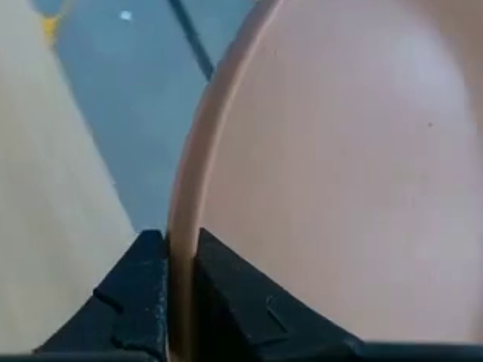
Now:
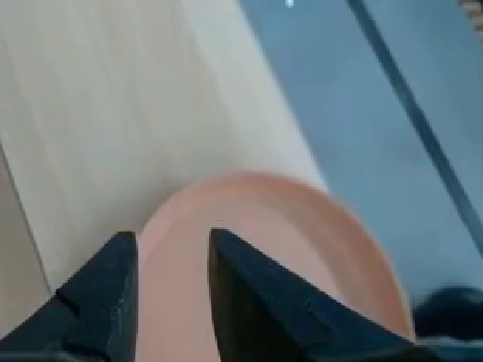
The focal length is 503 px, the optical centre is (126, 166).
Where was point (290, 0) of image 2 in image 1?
[125, 15]
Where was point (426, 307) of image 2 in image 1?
hidden
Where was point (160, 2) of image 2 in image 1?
out of view
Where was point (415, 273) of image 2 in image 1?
hidden
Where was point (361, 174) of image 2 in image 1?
hidden
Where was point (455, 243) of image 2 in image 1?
hidden
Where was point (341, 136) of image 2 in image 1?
[170, 144]
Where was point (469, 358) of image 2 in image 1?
on the gripper
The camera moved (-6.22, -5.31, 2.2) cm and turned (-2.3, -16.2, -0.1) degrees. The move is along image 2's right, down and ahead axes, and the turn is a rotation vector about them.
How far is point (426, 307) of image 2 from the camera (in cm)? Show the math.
Same point in image 1: hidden, so can't triangulate
Depth by eye ≈ 153.2 cm
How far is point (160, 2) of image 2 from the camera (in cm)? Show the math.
Same point in image 1: out of view, so can't triangulate
Depth by eye ≈ 34.9 cm
